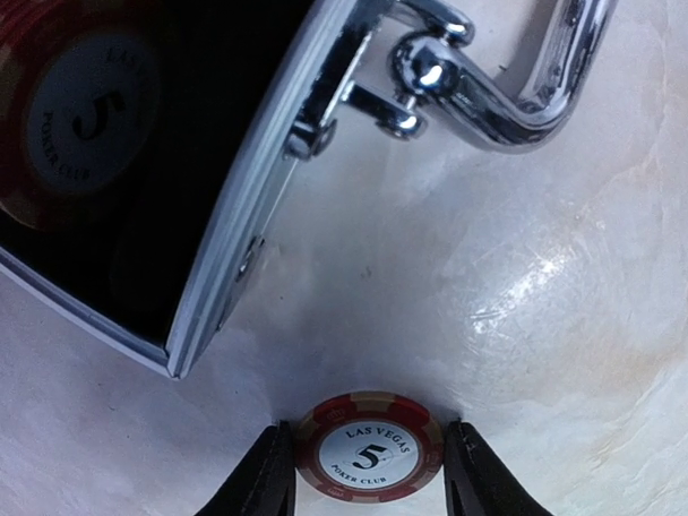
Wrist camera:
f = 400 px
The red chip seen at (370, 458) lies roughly 4 millimetres from the fingertips.
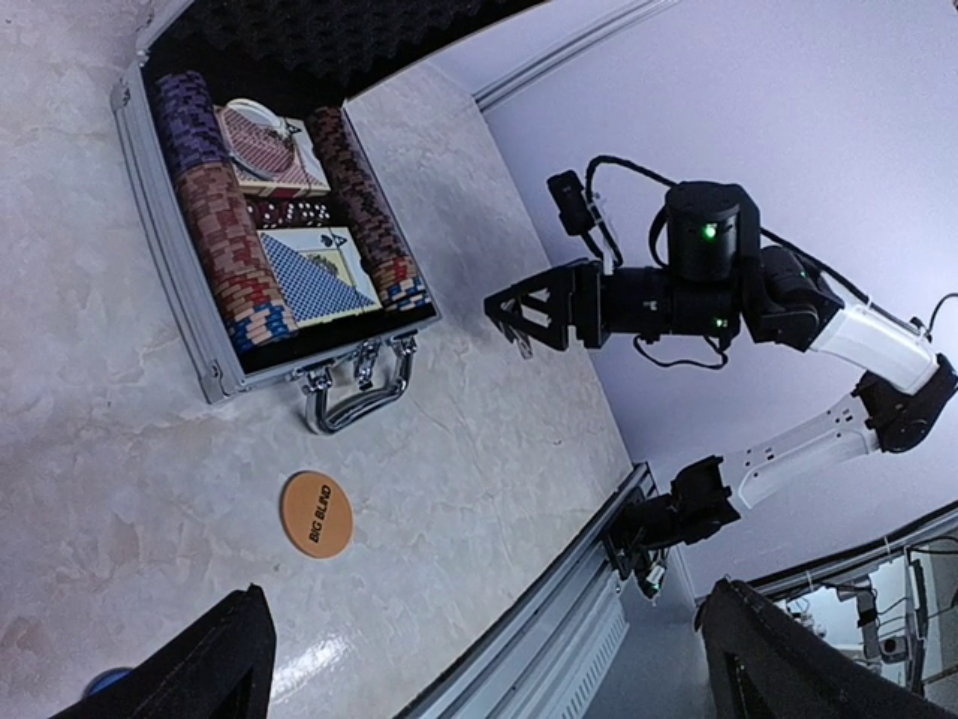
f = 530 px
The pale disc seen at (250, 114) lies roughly 330 millimetres from the fingertips.
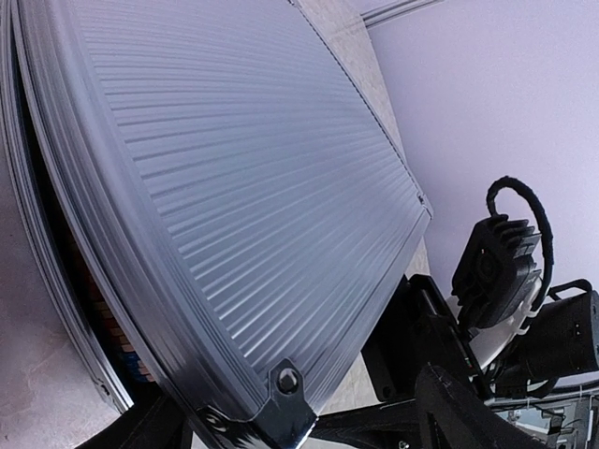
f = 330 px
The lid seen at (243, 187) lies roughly 66 millimetres from the fingertips.
